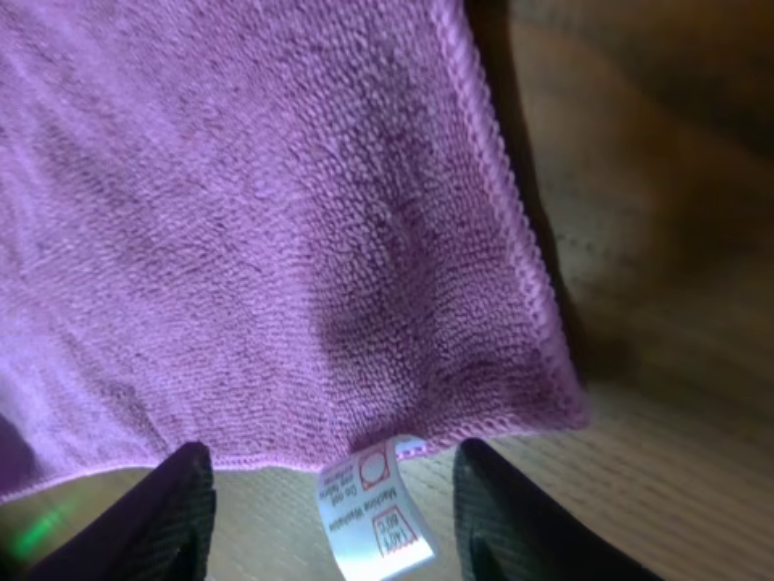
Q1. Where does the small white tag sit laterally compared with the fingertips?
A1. 0.9 centimeters right, roughly.

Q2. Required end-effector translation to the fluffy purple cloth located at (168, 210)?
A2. 4.0 centimeters left, 3.5 centimeters up and 5.4 centimeters forward to get there.

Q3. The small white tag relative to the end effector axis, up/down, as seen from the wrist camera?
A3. Roughly 0.6 centimeters down.

